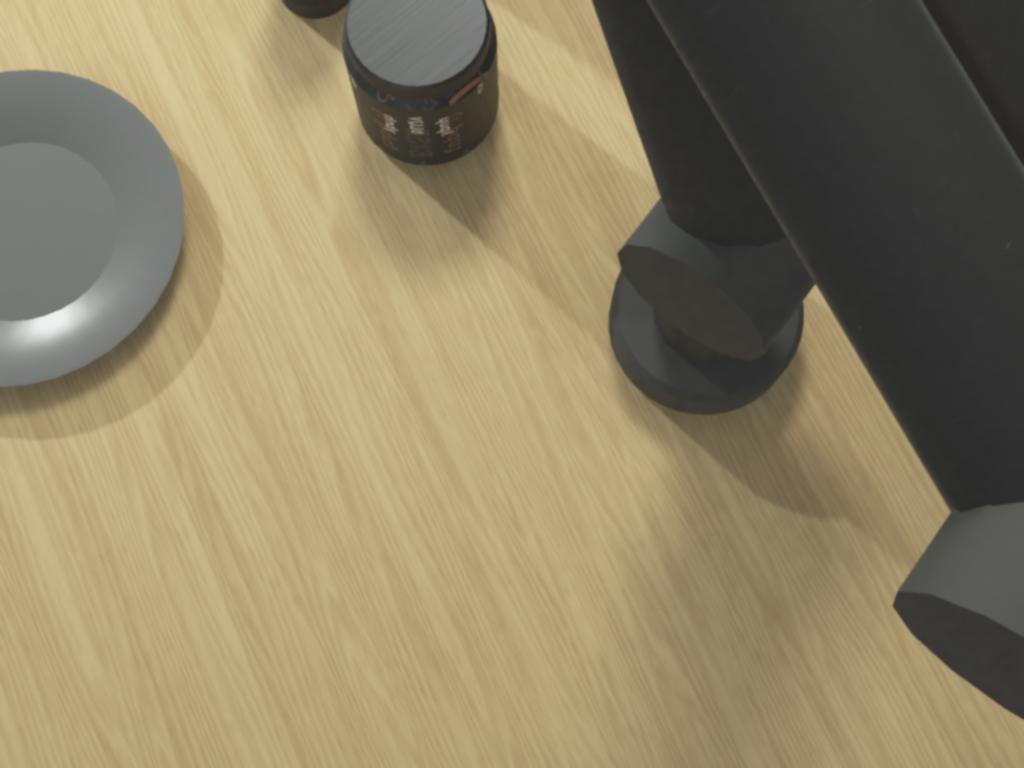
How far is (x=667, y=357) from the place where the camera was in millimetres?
742

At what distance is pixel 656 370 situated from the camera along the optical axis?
740 mm

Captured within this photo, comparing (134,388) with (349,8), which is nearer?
(349,8)

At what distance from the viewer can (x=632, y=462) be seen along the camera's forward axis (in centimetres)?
76.2

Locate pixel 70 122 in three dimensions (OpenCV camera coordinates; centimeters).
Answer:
(-27.5, -16.3, 80.8)

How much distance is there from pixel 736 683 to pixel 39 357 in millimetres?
447

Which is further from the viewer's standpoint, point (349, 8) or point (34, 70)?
point (34, 70)

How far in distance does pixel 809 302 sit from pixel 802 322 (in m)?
0.04

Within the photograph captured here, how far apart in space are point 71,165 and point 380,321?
0.718 feet

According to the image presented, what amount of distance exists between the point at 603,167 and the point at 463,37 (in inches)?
5.29

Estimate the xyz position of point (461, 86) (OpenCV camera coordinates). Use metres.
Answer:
(-0.028, -0.168, 0.731)

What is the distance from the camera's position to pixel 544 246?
0.80m

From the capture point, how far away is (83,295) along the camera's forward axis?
786 millimetres

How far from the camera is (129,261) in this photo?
0.79 meters

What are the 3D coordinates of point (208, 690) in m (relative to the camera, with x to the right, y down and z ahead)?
(-0.171, 0.173, 0.731)

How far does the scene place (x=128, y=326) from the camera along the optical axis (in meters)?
0.77

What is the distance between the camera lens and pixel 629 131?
2.675 ft

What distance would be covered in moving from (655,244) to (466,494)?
0.23 metres

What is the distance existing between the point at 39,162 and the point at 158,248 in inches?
3.99

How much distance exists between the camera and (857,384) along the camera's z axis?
2.538ft
